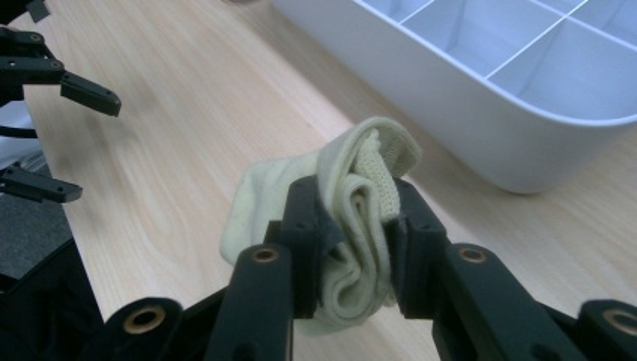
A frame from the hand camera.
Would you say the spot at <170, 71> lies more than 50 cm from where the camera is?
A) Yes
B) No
B)
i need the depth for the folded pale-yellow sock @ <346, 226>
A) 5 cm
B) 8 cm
B)
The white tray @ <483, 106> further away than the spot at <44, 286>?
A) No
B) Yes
A)
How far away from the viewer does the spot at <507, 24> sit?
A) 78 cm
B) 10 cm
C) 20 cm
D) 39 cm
C)
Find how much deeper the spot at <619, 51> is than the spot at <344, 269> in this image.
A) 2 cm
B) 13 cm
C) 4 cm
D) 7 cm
D)
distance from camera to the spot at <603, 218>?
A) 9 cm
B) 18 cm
B)
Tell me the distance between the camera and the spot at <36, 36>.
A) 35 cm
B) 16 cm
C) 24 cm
C)
